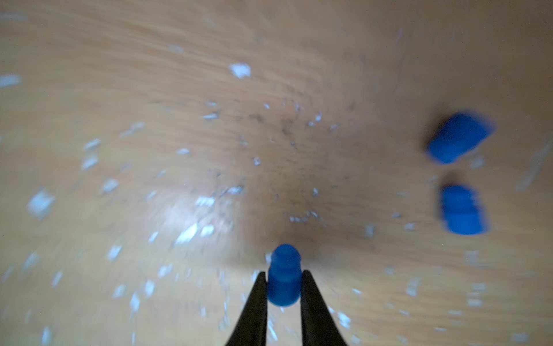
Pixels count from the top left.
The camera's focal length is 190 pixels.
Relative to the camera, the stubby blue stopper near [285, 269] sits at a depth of 8cm.
